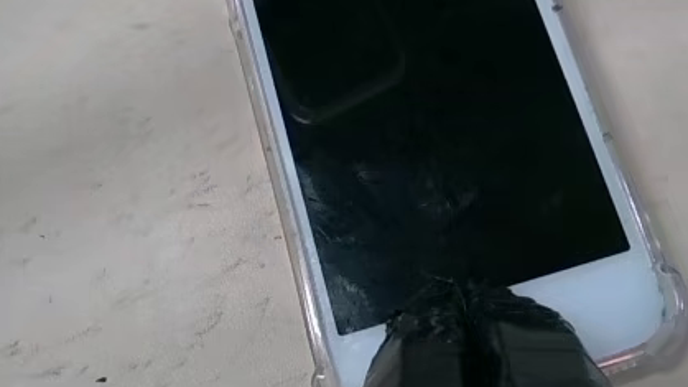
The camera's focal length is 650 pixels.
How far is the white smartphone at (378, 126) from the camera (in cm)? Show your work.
True span ≈ 5.8 cm
Edges: (267, 153), (583, 79)
Span in the image = sqrt((583 - 267)^2 + (153 - 79)^2) = 325 px
Depth = focal length * true span / span in the image = 650 * 5.8 / 325 = 11.6 cm
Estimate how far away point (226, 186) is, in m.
0.121
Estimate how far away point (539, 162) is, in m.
0.111
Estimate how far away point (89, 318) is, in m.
0.118
